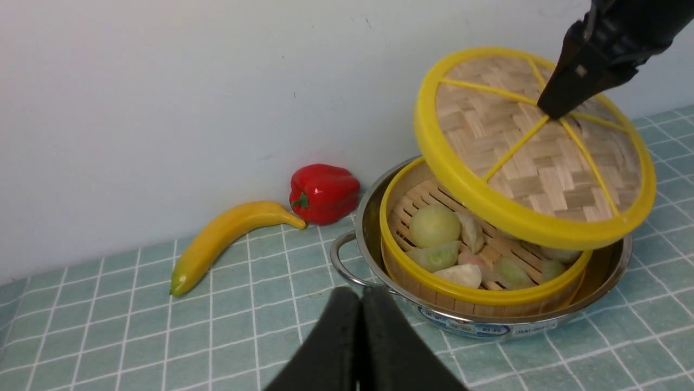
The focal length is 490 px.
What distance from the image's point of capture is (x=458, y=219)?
516 mm

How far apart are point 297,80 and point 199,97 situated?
4.24 inches

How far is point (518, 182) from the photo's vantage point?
1.230 ft

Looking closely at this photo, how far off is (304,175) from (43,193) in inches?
11.79

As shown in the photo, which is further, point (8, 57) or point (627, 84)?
point (627, 84)

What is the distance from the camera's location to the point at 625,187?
1.290 feet

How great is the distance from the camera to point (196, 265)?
561 millimetres

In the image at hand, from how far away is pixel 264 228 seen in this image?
2.056ft

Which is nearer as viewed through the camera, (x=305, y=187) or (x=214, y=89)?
(x=214, y=89)

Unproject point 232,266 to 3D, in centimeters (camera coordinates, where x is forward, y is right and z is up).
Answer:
(58.2, -13.9, -7.8)

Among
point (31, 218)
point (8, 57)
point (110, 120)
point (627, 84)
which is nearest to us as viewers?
point (8, 57)

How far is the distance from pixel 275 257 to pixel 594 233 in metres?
0.352

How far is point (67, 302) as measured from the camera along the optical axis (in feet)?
1.902

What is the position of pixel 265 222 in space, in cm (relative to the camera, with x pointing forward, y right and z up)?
(61.9, -10.7, -2.6)

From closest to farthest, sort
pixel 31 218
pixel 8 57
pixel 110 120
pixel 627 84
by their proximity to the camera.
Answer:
pixel 8 57 → pixel 110 120 → pixel 31 218 → pixel 627 84

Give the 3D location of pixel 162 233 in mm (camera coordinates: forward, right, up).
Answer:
(636, -243, -41)

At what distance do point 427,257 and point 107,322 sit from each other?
0.360 meters

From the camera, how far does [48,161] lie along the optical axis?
1.775 feet

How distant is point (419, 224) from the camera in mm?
511

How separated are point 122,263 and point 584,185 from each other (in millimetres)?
531

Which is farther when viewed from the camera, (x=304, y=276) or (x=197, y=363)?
(x=304, y=276)

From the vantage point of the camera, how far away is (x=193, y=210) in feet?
2.051

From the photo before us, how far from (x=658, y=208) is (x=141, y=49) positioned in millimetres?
615
